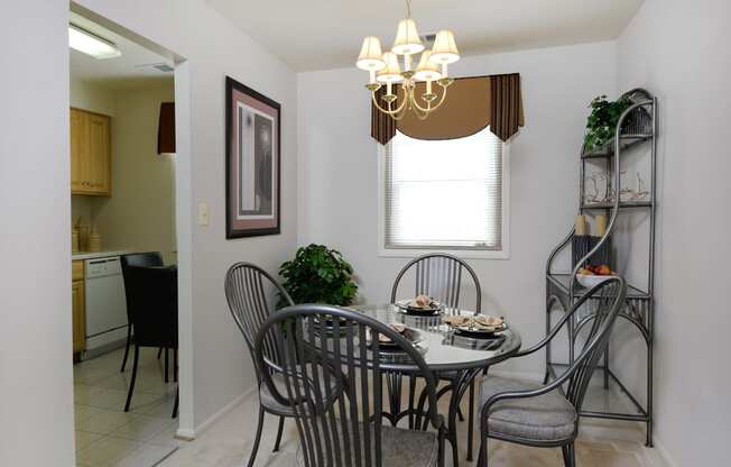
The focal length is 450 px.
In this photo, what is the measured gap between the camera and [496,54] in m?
3.37

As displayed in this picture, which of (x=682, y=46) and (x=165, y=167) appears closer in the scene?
(x=682, y=46)

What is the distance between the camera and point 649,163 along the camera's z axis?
2488 mm

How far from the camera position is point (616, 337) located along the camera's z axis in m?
2.94

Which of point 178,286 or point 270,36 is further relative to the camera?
point 270,36

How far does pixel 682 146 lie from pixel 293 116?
2.75 m

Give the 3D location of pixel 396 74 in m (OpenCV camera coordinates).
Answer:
(0.14, -0.73, 2.07)

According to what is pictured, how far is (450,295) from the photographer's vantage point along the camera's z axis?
10.2ft

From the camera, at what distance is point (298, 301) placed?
331 cm

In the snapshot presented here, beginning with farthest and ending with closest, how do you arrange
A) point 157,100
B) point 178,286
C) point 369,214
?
point 157,100, point 369,214, point 178,286

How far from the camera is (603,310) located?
6.23ft

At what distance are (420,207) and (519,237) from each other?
80 centimetres

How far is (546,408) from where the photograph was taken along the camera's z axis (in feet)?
5.80

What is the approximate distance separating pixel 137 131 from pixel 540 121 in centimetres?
378

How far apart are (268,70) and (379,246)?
1.61 metres

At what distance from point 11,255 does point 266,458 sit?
149 centimetres

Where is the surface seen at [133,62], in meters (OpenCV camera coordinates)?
(-1.90, -1.41, 3.67)

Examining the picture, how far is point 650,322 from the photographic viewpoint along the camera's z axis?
7.92 ft

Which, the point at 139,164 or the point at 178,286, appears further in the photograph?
the point at 139,164

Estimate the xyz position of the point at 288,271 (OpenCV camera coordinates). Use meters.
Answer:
(-0.58, 0.28, 3.38)

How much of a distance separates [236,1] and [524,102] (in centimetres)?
210

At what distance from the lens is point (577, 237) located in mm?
3010

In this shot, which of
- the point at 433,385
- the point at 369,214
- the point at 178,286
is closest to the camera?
the point at 433,385
